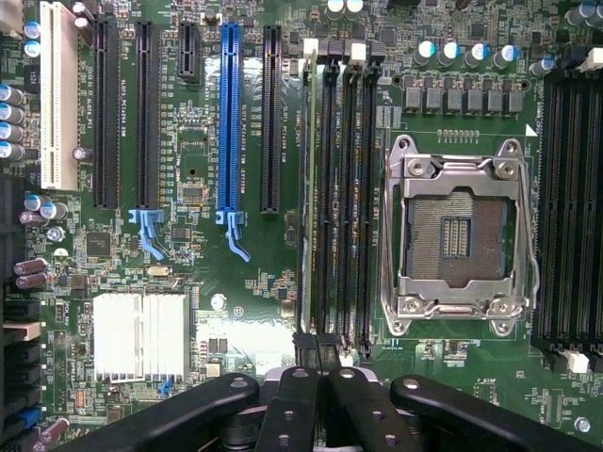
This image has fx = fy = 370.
Would you say the ram at (x=310, y=188) lies more than 8 cm from where the camera is? (Y/N)
Y
Checking: how far is the spot at pixel (x=283, y=43) from my camera right now? Answer in centimeters.
18.6
For this image, determine the depth of the spot at pixel (x=118, y=122). Answer in centimeters.
18.5
Looking at this photo, what's the depth of the empty processor socket at (x=459, y=247)? Answer in centimeters.
19.0
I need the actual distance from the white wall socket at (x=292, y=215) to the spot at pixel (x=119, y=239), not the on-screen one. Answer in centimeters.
white wall socket not found
